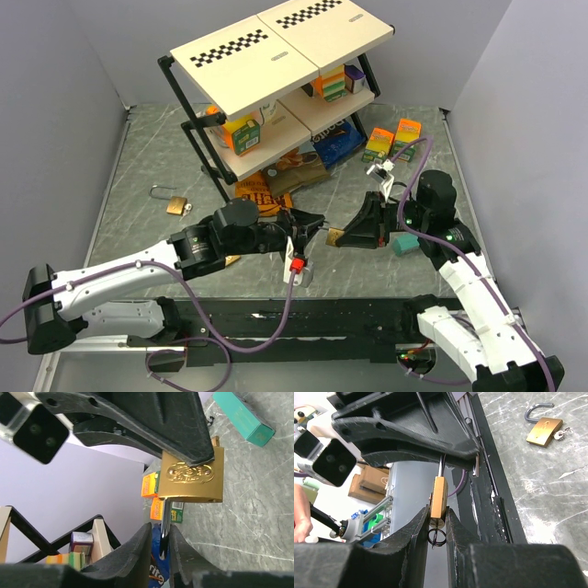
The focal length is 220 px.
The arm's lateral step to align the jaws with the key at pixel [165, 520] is 0.4 centimetres right.
